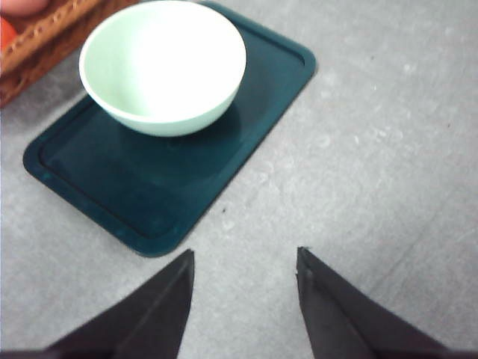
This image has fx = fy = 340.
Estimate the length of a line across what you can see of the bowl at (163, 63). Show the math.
True span ≈ 13.0 cm
Edges: (87, 40), (237, 90)
Span in the image = sqrt((237 - 87)^2 + (90 - 40)^2) = 158 px
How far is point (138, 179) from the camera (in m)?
0.294
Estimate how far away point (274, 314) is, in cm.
25.3
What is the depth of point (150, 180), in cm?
29.4
